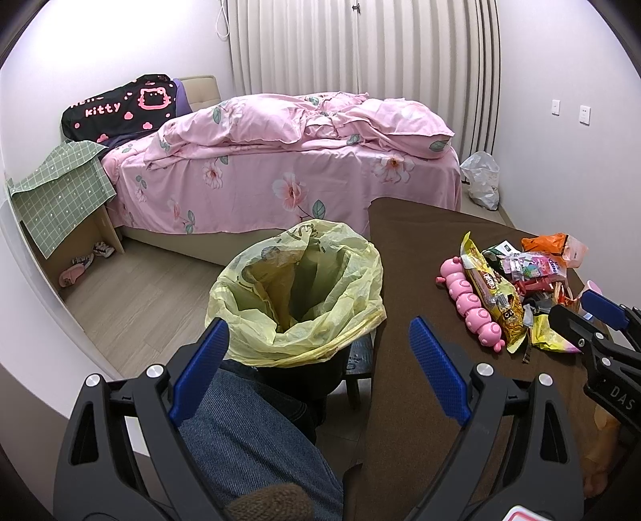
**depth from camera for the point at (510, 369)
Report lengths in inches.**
7.7

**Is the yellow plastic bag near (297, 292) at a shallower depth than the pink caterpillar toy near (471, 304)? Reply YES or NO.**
NO

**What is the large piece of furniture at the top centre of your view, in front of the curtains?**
It is a bed with pink floral bedding.

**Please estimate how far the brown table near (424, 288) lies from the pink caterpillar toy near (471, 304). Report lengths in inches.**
2.7

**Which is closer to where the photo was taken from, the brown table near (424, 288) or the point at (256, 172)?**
brown table near (424, 288)

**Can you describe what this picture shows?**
It shows a bedroom seen past two gripper arms with blue pads, with a lined trash bin, a brown table holding snack wrappers and a pink toy, and a bed with floral bedding.

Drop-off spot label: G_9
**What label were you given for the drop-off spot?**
G_9

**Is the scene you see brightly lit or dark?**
The scene is brightly lit.

